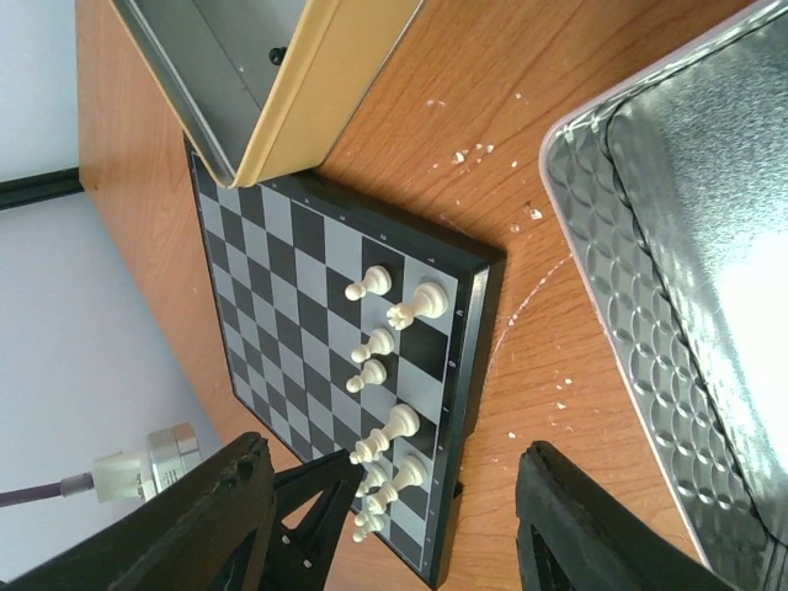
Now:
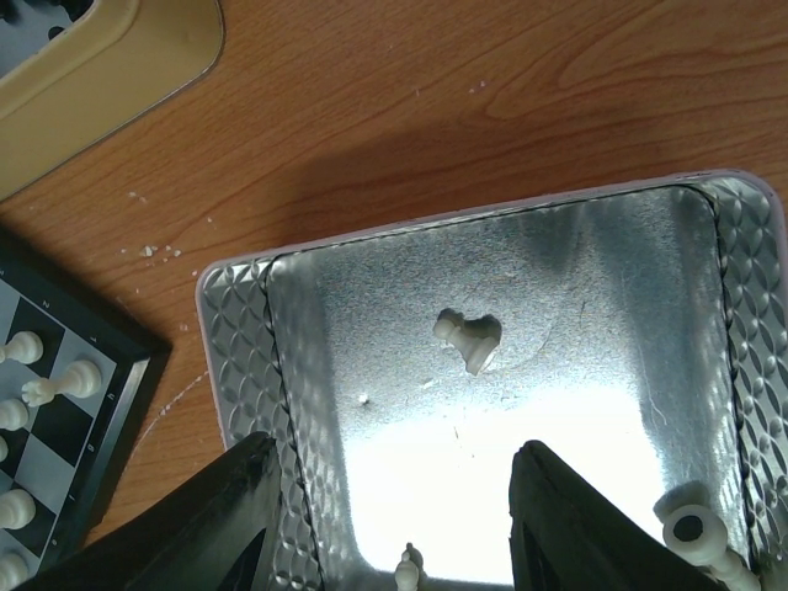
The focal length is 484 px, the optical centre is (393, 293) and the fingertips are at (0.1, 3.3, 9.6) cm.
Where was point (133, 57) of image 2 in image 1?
out of view
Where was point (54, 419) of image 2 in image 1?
[416, 340]
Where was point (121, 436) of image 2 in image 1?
[477, 349]
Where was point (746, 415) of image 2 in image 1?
out of view
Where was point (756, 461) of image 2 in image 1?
out of view
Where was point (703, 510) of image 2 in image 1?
out of view
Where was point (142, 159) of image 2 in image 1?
[430, 59]
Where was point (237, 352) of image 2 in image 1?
[597, 234]
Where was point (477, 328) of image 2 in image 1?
out of view
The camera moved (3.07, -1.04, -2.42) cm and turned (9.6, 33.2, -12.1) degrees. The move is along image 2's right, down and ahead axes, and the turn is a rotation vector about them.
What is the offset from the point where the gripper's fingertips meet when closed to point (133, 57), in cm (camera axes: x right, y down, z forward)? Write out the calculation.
Match in image 1: out of view, so can't triangulate
Estimated depth ≈ 17.7 cm
Right of the camera ≈ -9.7 cm
Down from the camera ≈ -8.8 cm
Offset = (right, down, depth) − fingertips = (-9.7, -8.8, 17.7) − (0.1, 3.3, 9.6) = (-9.8, -12.1, 8.1) cm
Between the fingers? no
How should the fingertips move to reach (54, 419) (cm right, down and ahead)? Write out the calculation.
Match in image 1: (416, 340)
Lens distortion: small, but there's too little parallax to triangulate reliably
Estimated depth ≈ 23.7 cm
Right of the camera ≈ -16.9 cm
Down from the camera ≈ 6.3 cm
Offset = (right, down, depth) − fingertips = (-16.9, 6.3, 23.7) − (0.1, 3.3, 9.6) = (-17.0, 3.0, 14.1) cm
Between the fingers? no
